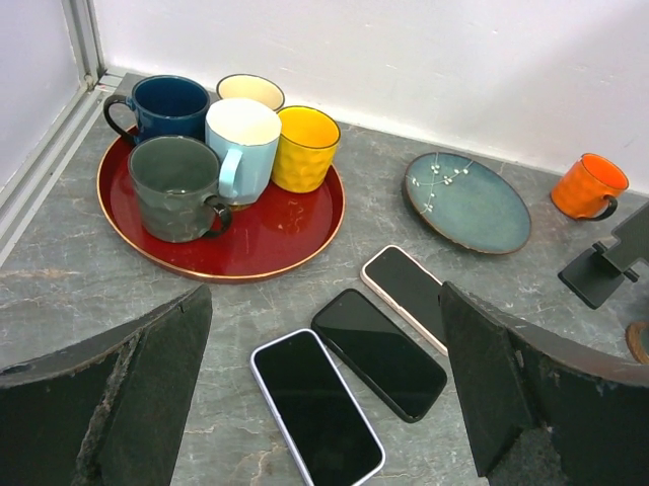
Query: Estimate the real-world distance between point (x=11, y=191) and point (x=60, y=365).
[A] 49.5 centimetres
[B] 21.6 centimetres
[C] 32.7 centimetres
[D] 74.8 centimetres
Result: [A]
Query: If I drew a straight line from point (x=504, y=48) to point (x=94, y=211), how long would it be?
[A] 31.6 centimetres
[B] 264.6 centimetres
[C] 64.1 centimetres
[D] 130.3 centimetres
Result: [C]
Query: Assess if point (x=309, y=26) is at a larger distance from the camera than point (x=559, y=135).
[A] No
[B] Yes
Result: [A]
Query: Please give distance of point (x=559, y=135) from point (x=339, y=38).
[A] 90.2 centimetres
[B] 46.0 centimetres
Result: [B]
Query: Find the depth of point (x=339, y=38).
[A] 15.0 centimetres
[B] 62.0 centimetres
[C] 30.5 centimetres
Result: [B]
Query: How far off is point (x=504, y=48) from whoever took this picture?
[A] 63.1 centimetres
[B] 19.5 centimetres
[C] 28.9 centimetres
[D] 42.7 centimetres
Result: [A]
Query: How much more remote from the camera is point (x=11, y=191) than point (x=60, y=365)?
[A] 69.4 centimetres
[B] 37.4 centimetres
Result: [B]
